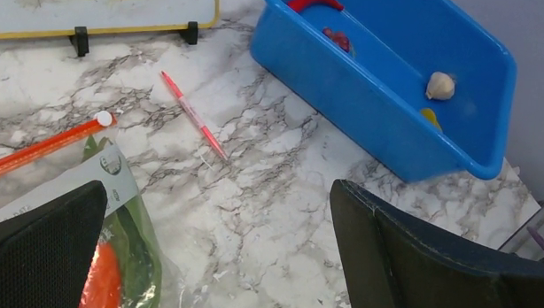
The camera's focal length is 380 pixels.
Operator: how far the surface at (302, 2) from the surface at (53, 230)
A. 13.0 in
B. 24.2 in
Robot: B. 24.2 in
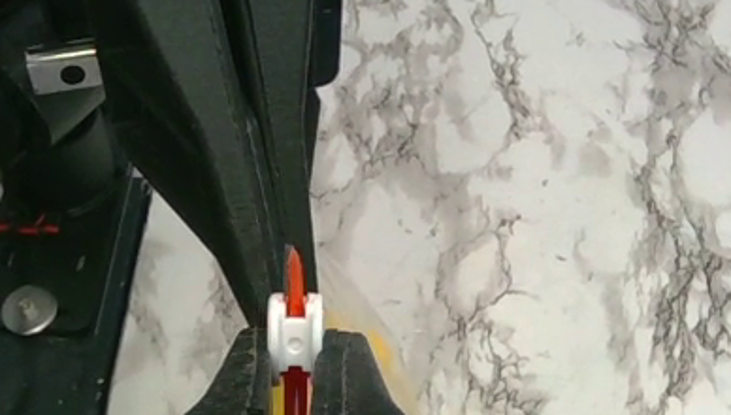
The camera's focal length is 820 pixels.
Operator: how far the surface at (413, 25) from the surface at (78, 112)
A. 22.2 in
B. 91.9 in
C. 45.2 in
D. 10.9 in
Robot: D. 10.9 in
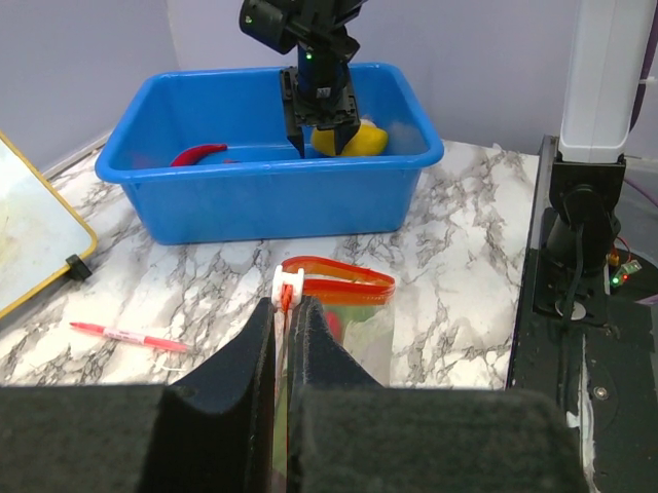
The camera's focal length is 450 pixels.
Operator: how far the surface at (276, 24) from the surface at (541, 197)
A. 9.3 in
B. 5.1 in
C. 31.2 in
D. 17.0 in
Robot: D. 17.0 in
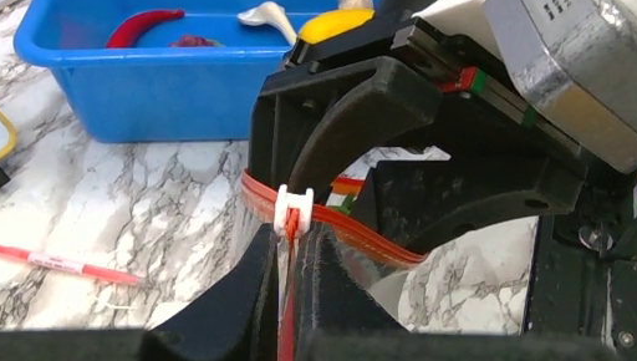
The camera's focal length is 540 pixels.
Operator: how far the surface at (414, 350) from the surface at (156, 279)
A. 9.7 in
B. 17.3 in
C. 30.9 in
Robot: B. 17.3 in
